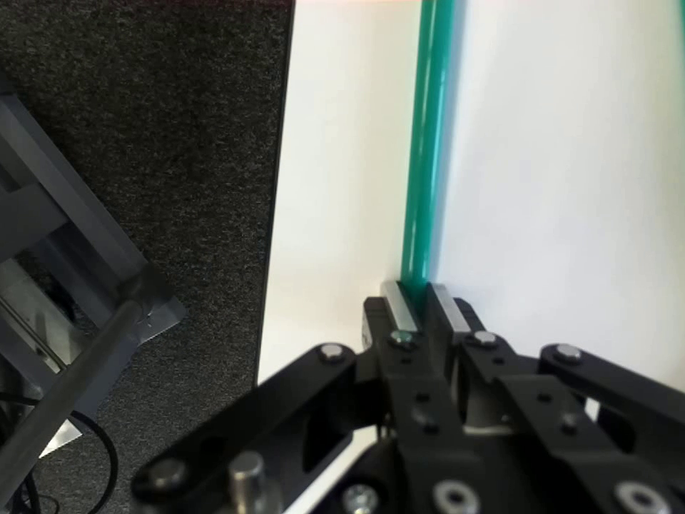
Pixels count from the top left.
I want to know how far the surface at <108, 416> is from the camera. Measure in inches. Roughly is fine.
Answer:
43
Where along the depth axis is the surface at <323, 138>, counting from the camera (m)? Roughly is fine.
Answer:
0.15
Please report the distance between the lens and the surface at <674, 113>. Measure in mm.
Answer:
152
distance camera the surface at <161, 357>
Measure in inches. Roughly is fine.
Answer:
41
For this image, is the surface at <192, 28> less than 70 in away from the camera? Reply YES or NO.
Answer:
YES
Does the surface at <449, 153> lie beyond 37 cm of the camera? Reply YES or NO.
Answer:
NO
